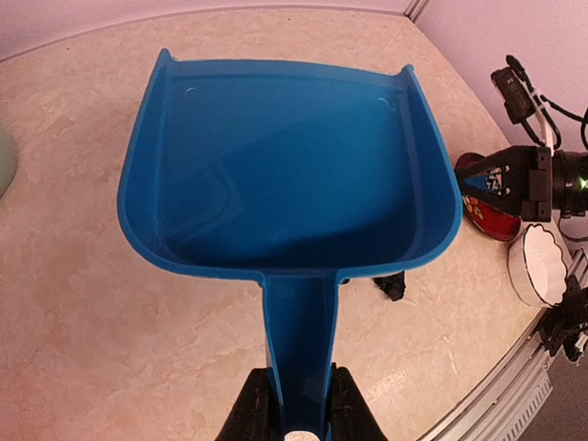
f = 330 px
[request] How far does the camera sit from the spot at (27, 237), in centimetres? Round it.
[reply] 26 cm
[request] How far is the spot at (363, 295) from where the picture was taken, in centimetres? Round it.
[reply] 35 cm
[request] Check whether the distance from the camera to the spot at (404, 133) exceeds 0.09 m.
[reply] yes
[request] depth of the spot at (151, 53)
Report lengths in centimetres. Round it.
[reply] 40 cm
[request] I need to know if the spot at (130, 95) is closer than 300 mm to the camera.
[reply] no
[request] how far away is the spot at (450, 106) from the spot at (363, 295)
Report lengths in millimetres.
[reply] 438 mm
